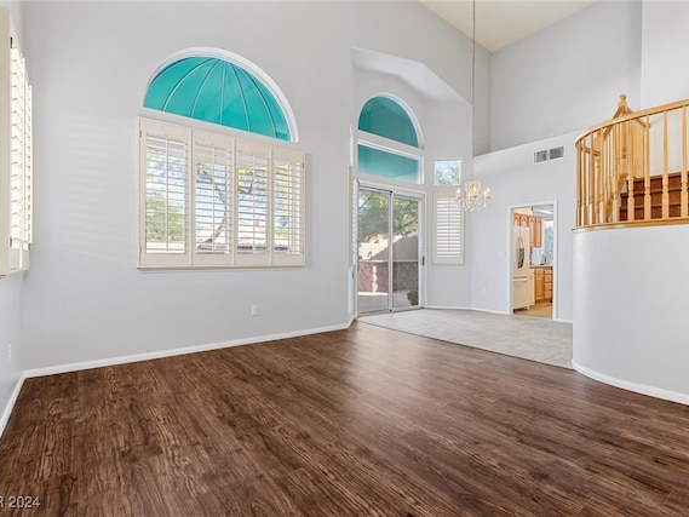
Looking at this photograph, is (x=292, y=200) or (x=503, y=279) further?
(x=503, y=279)

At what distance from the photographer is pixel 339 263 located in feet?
17.1

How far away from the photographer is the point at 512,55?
745 cm

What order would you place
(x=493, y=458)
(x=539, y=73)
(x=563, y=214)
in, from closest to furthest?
(x=493, y=458)
(x=563, y=214)
(x=539, y=73)

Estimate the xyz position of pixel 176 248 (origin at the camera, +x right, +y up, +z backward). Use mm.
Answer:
(-1777, 103, -3886)

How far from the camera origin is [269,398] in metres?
2.70

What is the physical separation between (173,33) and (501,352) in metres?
4.97

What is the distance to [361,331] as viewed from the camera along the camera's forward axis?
201 inches

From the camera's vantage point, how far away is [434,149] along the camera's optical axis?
294 inches

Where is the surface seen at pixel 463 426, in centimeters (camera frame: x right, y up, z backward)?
(75, -105, -221)

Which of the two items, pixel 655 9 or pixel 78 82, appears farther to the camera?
pixel 655 9

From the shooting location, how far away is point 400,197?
23.4 ft

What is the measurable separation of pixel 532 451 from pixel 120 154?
164 inches

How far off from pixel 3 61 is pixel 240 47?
104 inches

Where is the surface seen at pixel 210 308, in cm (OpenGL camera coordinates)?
(-152, -57, -415)

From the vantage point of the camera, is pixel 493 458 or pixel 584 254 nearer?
pixel 493 458

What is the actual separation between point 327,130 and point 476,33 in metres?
4.58

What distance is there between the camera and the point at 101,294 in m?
3.52

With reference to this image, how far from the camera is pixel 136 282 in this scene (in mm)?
3700

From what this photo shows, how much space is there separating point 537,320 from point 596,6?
559cm

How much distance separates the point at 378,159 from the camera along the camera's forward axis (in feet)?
22.1

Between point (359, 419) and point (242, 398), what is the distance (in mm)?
932

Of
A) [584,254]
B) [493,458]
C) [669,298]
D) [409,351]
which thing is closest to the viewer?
[493,458]
